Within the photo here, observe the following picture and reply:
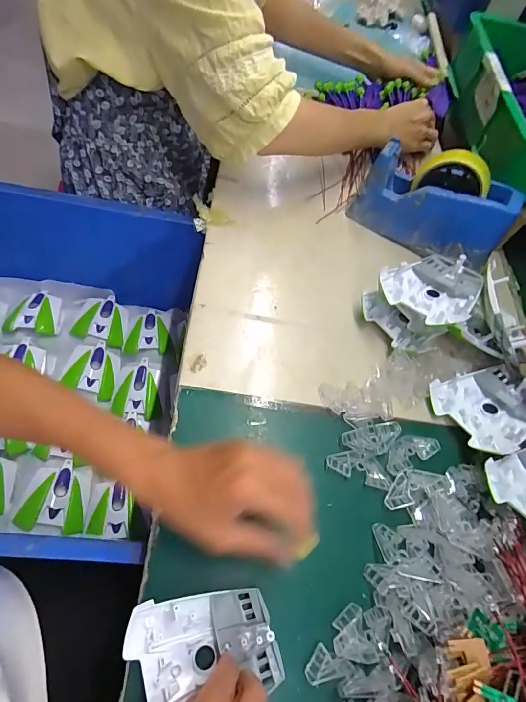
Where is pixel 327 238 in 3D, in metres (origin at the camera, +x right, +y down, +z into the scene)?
(0.091, -0.159, 0.557)

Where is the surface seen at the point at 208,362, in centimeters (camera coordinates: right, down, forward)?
(-6.2, 1.4, 41.5)

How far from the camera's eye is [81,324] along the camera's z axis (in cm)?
67.6

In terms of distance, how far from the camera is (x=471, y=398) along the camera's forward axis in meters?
0.44

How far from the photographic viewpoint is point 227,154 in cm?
50.4

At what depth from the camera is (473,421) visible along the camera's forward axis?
41.7 cm

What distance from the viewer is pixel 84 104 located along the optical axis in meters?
0.57

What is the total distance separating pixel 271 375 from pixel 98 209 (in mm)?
390

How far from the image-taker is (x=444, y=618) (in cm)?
30.4

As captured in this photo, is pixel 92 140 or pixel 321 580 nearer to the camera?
pixel 321 580

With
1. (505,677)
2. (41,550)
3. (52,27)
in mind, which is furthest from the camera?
(52,27)

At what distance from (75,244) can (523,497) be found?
2.337ft

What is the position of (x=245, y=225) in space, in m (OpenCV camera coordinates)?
(-0.026, -0.175, 0.542)

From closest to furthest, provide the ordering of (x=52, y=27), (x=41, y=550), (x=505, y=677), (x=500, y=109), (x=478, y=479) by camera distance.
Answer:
(x=505, y=677) < (x=41, y=550) < (x=478, y=479) < (x=52, y=27) < (x=500, y=109)

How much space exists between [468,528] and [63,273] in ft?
2.38

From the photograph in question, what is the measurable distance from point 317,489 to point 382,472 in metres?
0.07

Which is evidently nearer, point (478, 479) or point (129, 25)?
point (478, 479)

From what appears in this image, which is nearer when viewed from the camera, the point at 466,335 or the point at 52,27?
the point at 466,335

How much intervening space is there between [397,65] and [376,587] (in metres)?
0.82

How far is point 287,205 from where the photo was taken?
1.871 feet

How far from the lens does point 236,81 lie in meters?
0.44

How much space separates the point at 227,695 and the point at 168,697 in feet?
0.20

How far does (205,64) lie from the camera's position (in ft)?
1.44
